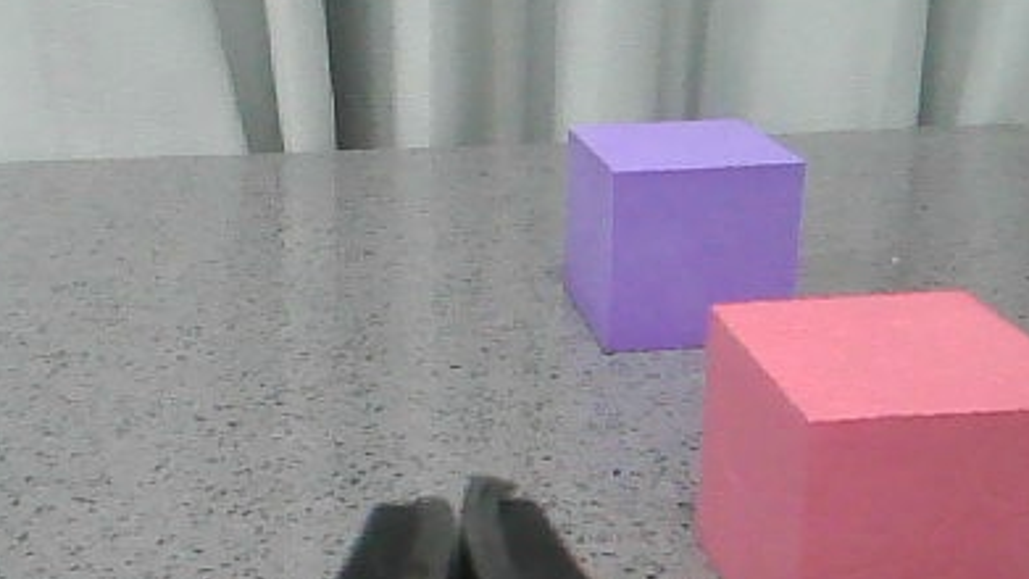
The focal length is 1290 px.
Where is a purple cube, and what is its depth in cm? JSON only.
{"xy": [680, 206], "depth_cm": 39.3}
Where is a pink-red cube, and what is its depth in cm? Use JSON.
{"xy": [909, 456], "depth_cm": 23.6}
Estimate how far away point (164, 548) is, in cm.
30.4
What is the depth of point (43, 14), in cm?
61.6
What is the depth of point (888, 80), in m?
0.676
